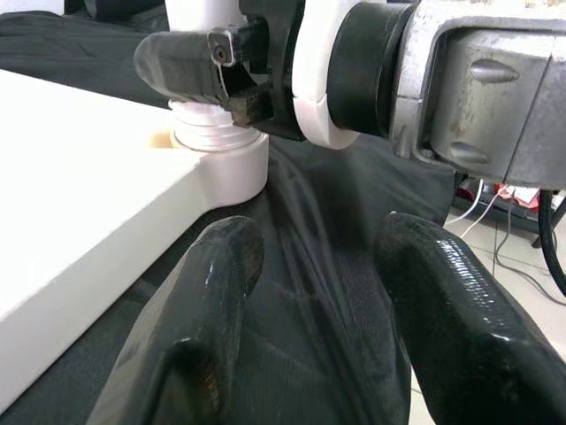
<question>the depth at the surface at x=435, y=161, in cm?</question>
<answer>11.3 centimeters</answer>
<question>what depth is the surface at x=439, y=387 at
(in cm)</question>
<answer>6.5 centimeters</answer>
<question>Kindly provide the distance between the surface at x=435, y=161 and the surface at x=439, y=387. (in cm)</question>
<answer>7.0 centimeters</answer>
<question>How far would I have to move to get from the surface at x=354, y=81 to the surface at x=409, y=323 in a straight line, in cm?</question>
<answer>7.0 centimeters</answer>
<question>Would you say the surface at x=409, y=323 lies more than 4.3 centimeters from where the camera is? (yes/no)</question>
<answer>yes</answer>
